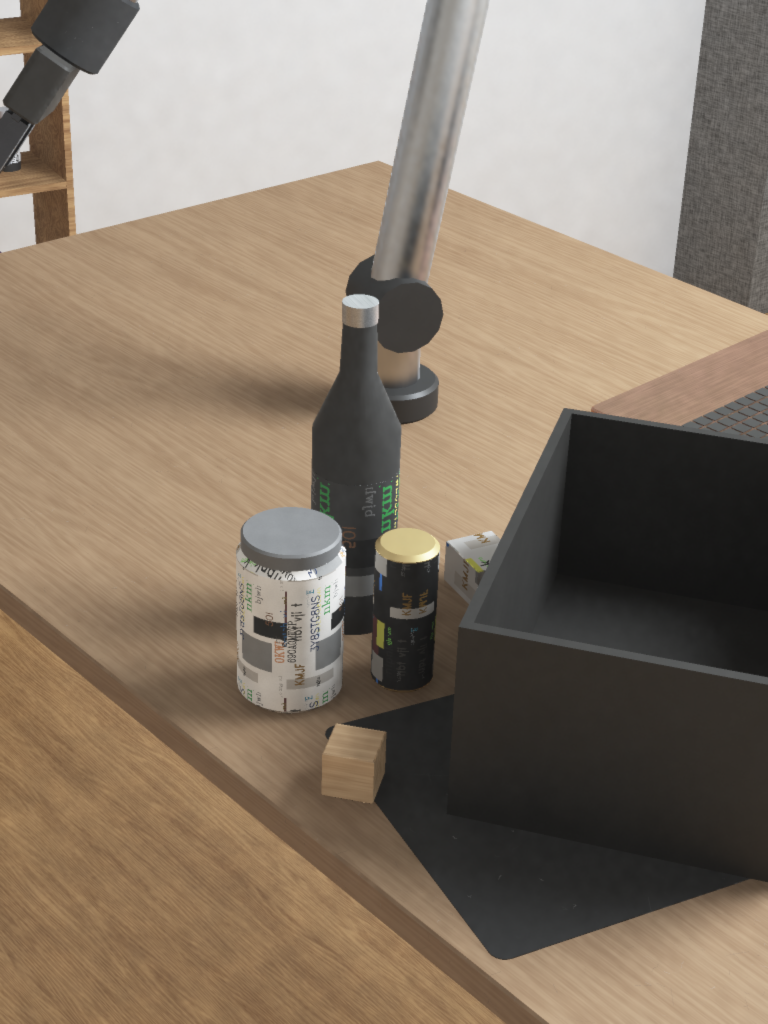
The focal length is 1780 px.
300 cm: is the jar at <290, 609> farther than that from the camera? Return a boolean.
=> false
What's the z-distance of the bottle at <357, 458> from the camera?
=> 148 cm
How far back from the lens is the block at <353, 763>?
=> 135 cm
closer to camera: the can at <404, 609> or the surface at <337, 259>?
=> the can at <404, 609>
